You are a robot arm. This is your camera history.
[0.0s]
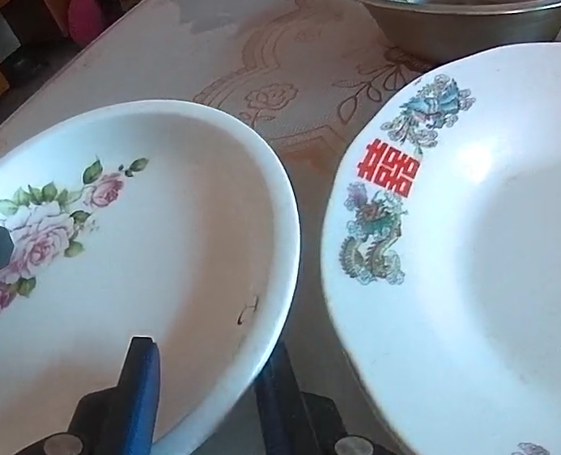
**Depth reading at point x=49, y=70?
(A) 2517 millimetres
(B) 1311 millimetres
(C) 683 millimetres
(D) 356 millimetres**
(A) 2517 millimetres

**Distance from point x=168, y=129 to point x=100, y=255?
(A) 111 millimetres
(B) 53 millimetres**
(B) 53 millimetres

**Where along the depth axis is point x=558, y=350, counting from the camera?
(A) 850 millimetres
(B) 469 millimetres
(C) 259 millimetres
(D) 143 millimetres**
(D) 143 millimetres

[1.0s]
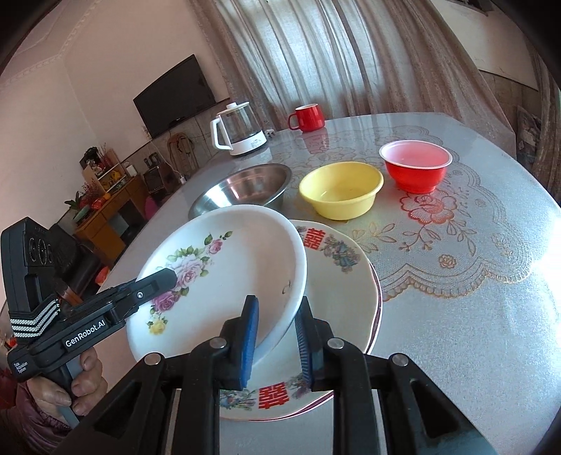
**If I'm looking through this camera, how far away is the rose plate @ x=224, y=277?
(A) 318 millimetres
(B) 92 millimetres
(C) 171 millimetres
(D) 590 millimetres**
(C) 171 millimetres

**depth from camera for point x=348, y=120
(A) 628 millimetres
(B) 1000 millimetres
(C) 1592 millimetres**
(A) 628 millimetres

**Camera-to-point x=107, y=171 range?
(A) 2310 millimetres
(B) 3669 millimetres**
(A) 2310 millimetres

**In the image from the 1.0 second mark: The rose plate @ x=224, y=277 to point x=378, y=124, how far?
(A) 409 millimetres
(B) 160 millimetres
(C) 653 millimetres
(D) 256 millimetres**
(C) 653 millimetres

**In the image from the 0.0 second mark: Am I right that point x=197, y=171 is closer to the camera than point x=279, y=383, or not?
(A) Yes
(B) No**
(B) No

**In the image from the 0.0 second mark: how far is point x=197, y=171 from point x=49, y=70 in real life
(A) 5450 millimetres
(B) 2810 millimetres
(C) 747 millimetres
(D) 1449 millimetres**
(B) 2810 millimetres

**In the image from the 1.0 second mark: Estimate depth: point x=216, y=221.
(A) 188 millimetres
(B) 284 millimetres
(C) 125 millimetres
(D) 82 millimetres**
(A) 188 millimetres

